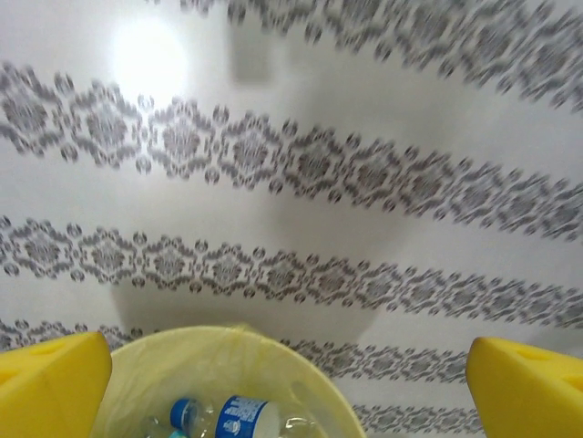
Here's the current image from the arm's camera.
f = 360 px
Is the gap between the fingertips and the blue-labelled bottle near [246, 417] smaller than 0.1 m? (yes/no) no
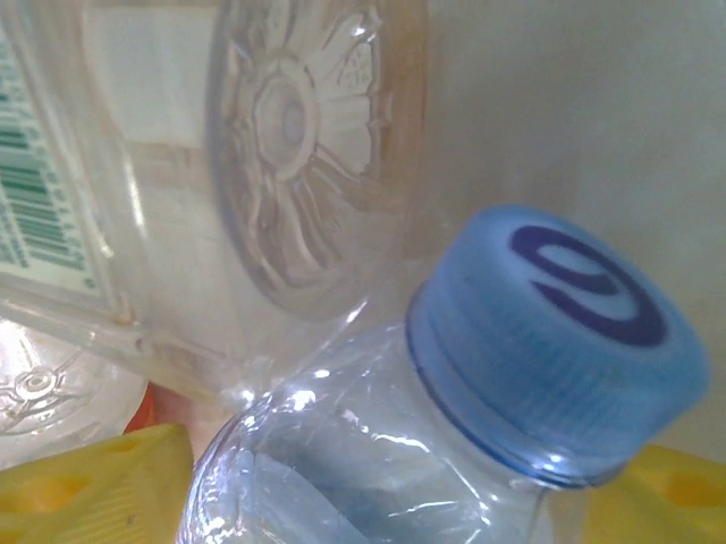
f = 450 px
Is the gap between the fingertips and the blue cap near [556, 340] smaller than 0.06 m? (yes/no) yes
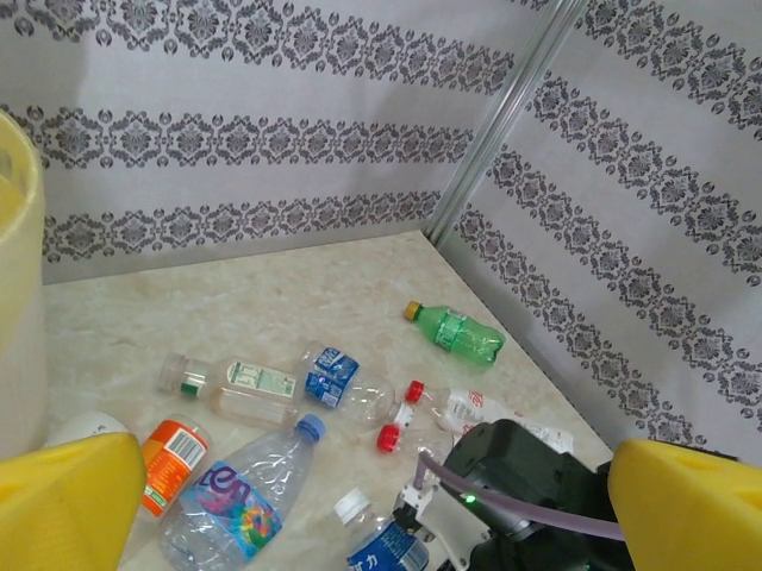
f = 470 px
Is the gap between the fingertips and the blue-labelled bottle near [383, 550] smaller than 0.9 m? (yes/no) yes
